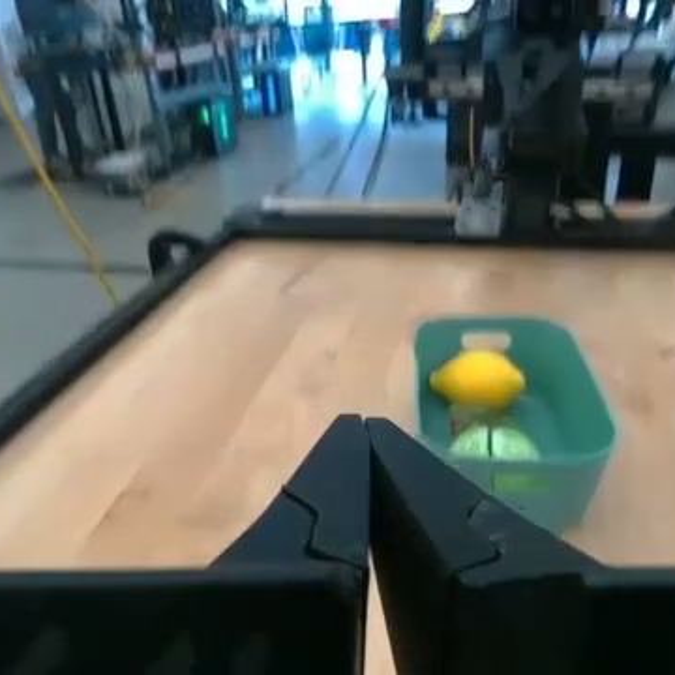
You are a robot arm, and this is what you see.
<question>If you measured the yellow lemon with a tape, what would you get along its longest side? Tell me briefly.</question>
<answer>Based on the photo, the length of the yellow lemon is estimated at 5.9cm.</answer>
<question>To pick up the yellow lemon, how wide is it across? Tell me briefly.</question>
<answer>The estimated width of the yellow lemon is 3.9cm.</answer>
